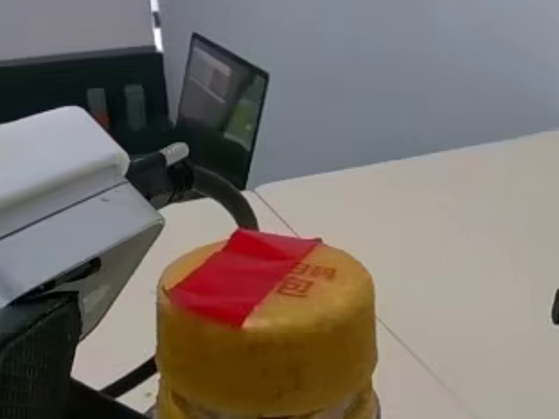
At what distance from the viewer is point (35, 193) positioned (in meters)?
0.10

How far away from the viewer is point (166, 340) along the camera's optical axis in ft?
0.29

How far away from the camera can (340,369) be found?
8.0cm

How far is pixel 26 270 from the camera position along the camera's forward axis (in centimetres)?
9.7

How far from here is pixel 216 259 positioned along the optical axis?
0.329ft

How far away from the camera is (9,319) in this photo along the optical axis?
84 mm

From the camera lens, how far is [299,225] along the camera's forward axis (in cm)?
57.9

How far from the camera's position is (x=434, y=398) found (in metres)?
0.38

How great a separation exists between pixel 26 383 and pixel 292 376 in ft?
0.10

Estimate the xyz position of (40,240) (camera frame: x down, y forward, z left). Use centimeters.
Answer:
(0.4, 10.0, 3.4)

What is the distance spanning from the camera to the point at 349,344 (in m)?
0.08

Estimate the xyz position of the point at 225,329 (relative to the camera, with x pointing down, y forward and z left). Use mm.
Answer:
(14, 80, 6)

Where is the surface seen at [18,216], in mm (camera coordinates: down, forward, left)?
(1, 100, 37)
